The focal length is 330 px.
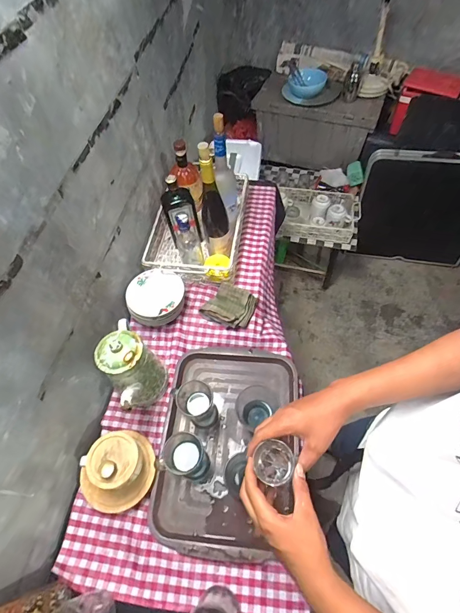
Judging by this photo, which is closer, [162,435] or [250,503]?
[250,503]

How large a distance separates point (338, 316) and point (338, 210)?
1.860 feet

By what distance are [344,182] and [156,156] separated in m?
0.994

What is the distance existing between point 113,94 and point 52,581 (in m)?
0.999

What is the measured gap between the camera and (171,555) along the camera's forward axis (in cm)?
63.4

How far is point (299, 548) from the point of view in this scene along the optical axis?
0.381m

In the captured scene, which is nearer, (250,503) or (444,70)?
(250,503)

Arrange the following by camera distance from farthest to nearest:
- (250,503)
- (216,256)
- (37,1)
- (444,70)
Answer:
1. (444,70)
2. (216,256)
3. (37,1)
4. (250,503)

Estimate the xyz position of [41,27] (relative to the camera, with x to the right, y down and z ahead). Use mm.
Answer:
(-293, -433, 509)

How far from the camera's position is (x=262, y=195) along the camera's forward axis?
44.71 inches

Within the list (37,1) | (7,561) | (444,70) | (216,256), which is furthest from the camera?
(444,70)

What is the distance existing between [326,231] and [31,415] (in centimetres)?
131.1

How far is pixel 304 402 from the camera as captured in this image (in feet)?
1.523

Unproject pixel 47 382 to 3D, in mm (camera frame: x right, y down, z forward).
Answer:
(-340, 142, 610)

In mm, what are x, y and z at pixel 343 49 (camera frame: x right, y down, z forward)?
(584, -1315, 1677)

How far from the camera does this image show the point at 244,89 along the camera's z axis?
1.758 metres

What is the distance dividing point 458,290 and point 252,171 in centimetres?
132.0

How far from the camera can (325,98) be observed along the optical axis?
159.9 cm

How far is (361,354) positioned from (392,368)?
4.223 feet

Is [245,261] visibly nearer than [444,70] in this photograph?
Yes

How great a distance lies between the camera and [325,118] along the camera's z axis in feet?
5.291

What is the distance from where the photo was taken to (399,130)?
1.568m

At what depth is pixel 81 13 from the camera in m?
0.592
